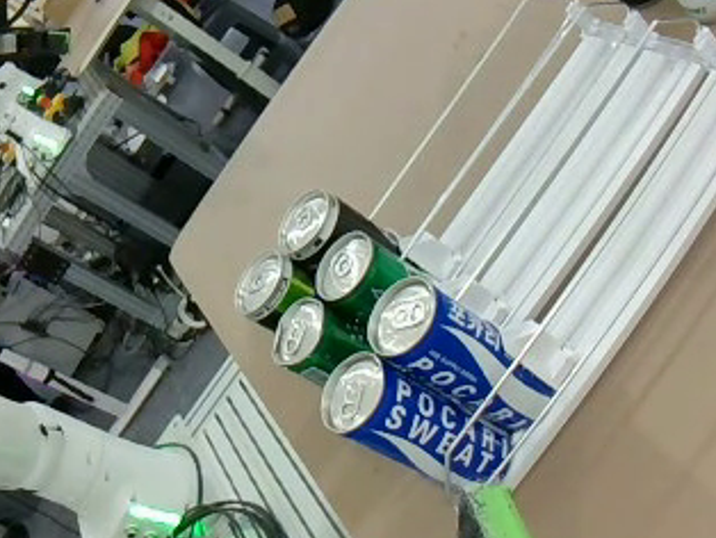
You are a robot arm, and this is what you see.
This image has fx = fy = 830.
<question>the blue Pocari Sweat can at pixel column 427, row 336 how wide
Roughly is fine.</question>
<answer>My estimate is 53mm.</answer>
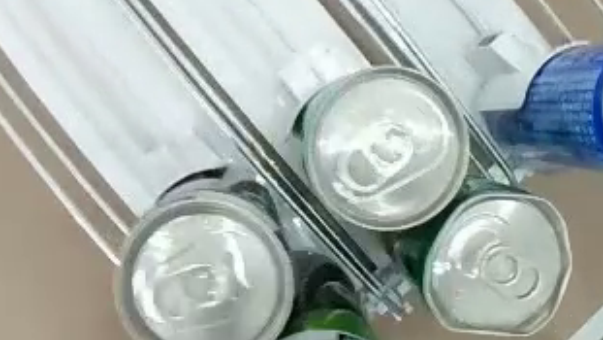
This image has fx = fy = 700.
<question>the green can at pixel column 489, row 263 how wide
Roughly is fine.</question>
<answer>My estimate is 52mm.</answer>
